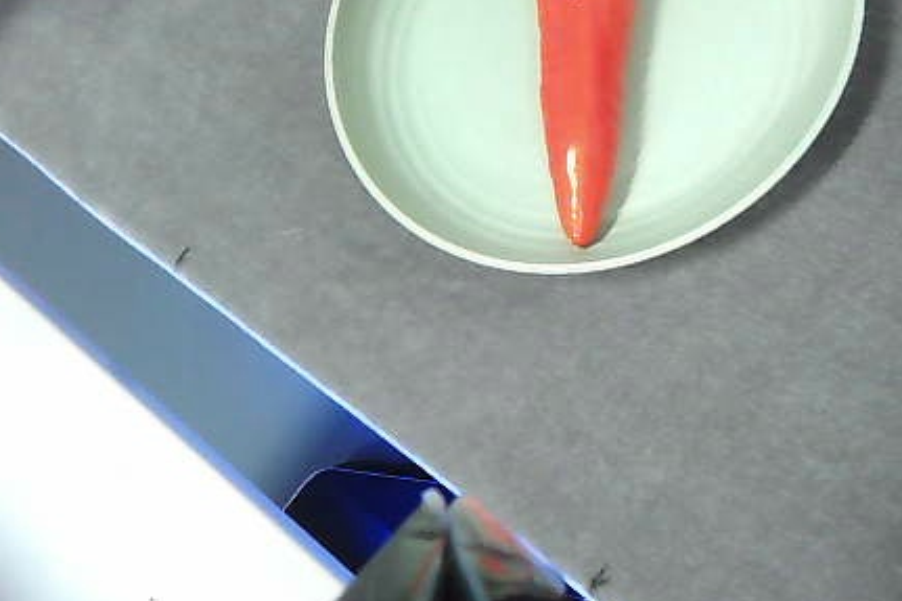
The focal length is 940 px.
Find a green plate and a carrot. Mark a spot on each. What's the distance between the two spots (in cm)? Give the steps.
Green plate: at (706, 76), depth ≈ 35.2 cm
Carrot: at (584, 42), depth ≈ 33.5 cm
Gap across the image ≈ 4.8 cm
Depth gap = 35.2 - 33.5 = 1.7 cm
Straight-line distance = √(gap across the image² + depth gap²) = √(4.8² + 1.7²) = 5.1 cm
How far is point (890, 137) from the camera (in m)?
0.332
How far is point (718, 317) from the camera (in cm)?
33.5
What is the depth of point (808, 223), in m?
0.334
